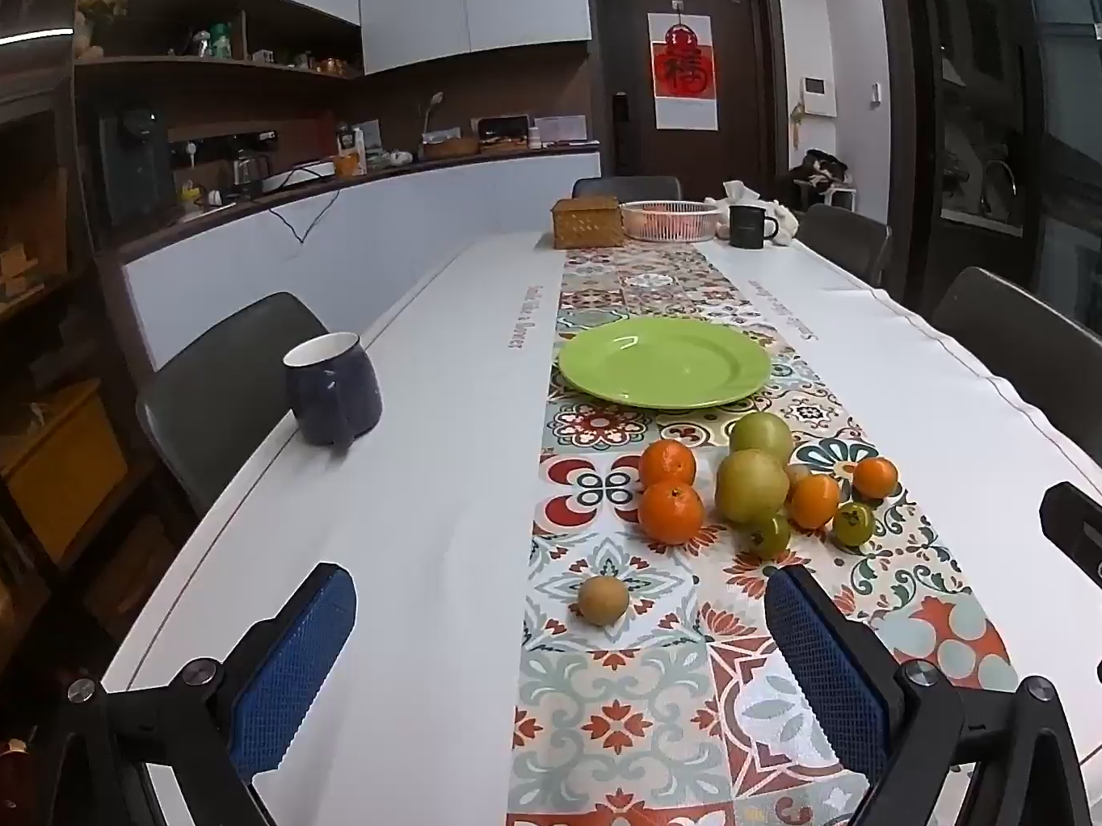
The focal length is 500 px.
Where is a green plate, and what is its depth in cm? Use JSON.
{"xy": [648, 361], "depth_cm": 52.3}
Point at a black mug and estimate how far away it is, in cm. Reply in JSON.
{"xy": [747, 233], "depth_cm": 101.1}
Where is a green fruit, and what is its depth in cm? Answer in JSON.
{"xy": [751, 488], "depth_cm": 28.8}
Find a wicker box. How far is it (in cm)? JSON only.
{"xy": [581, 222], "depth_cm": 105.0}
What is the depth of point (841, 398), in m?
0.441
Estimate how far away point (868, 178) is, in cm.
174.4
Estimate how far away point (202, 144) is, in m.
1.126
